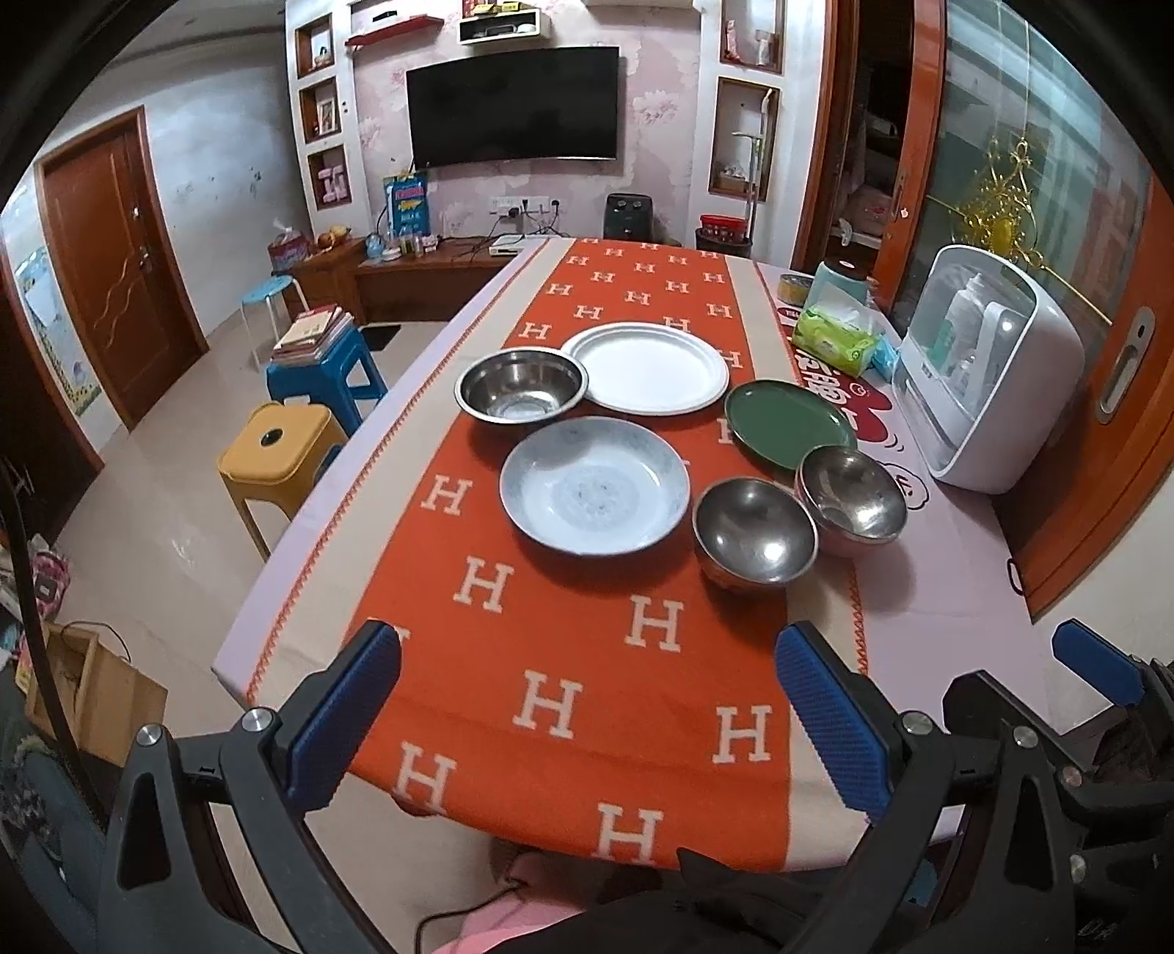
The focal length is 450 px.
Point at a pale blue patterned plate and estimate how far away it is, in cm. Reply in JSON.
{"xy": [594, 483], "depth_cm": 44.8}
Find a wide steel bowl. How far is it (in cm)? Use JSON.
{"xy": [521, 382], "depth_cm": 54.7}
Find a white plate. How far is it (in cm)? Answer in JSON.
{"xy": [650, 368], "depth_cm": 60.0}
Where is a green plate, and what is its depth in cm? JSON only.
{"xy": [789, 423], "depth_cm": 52.1}
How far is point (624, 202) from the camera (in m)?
1.758
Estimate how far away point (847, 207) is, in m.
1.285
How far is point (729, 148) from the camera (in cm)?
155.4
